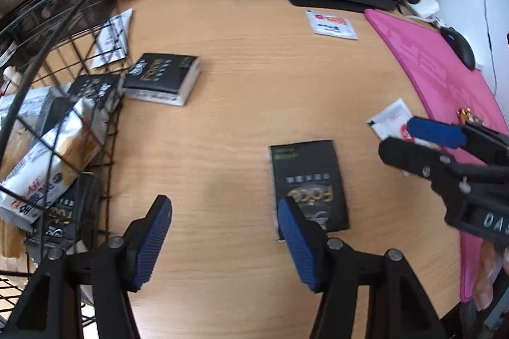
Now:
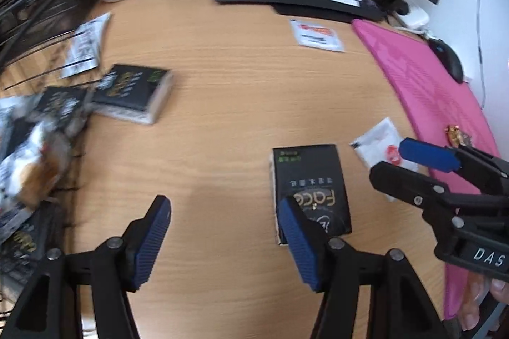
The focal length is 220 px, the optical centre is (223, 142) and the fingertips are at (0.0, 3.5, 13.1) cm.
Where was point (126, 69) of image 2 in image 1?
[155, 57]
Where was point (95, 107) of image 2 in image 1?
[127, 91]
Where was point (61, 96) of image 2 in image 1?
[94, 82]
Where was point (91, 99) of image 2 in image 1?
[122, 84]
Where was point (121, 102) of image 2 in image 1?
[153, 87]
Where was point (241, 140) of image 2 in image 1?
[263, 120]
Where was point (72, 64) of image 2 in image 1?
[101, 54]
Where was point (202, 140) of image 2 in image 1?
[227, 121]
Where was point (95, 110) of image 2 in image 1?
[128, 94]
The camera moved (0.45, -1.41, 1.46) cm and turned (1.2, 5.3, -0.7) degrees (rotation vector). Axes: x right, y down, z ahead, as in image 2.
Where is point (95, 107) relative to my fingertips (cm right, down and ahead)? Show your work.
Same point in image 1: (127, 91)
Lens distortion: noticeable, but triangulation still works here
Without the rotation = (127, 91) rotated by (-1.2, -5.3, 0.7) degrees = (103, 92)
Shift in y = 92 − 107 = -15 px
Pixels from centre = 92 − 142 = -50 px
Depth = (focal length × move down − pixels from centre × move ahead) / shift = (220 × (-1.41) − (-50) × 1.46) / (-15) = (-310.2 − (-73)) / (-15) = -237.2 / (-15) = 15.8 cm
Right of the camera ≈ -10.6 cm
Down from the camera ≈ -2.9 cm
Offset = (right, down, depth) − fingertips = (-10.6, -2.9, 15.8) − (0.0, 3.5, 13.1) = (-10.6, -6.4, 2.7) cm
Would closing now pinch that exact spot? no
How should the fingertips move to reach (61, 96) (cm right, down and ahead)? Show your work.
Same point in image 1: (94, 82)
Lens distortion: too large to triangulate
Depth by eye ≈ 15.9 cm
Right of the camera ≈ -14.9 cm
Down from the camera ≈ -4.2 cm
Offset = (right, down, depth) − fingertips = (-14.9, -4.2, 15.9) − (0.0, 3.5, 13.1) = (-14.9, -7.7, 2.8) cm
Would closing now pinch that exact spot? no
